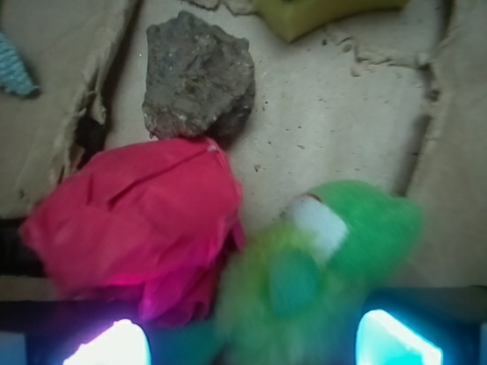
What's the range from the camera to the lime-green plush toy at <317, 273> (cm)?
The camera is 7.2 cm from the lime-green plush toy at <317, 273>.
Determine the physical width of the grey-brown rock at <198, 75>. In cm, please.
My estimate is 3.1 cm.
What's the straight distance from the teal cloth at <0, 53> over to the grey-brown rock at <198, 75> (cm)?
Around 6.9 cm, point to point.
